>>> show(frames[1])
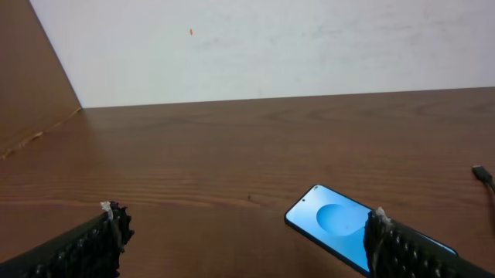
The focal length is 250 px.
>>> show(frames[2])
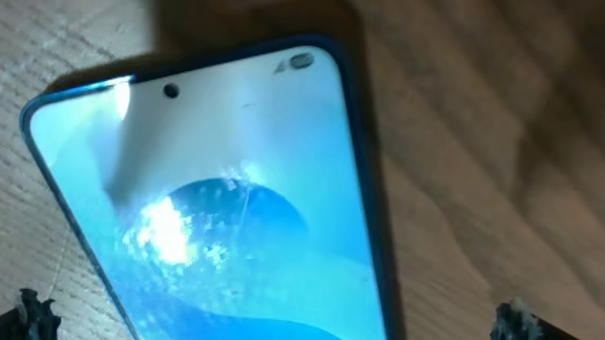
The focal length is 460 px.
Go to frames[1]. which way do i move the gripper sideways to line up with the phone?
Right
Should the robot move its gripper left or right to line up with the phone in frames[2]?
Left
